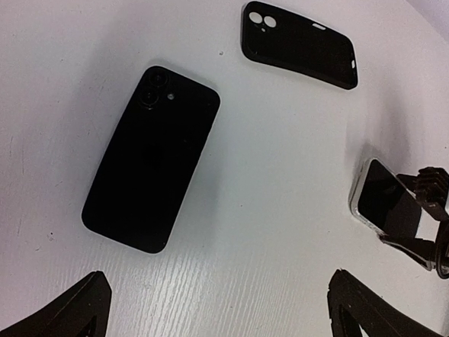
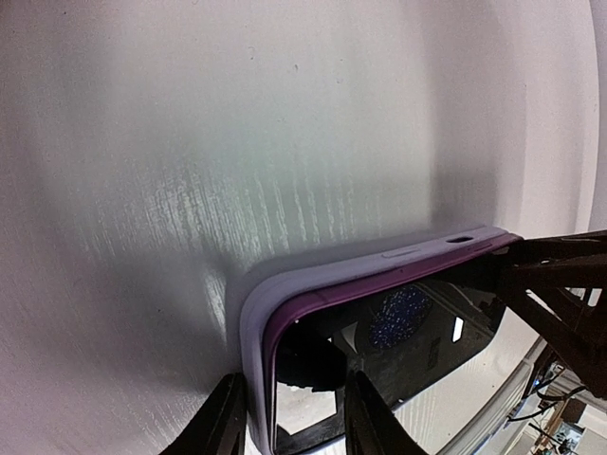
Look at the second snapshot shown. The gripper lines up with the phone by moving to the right.
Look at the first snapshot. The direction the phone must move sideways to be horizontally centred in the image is right.
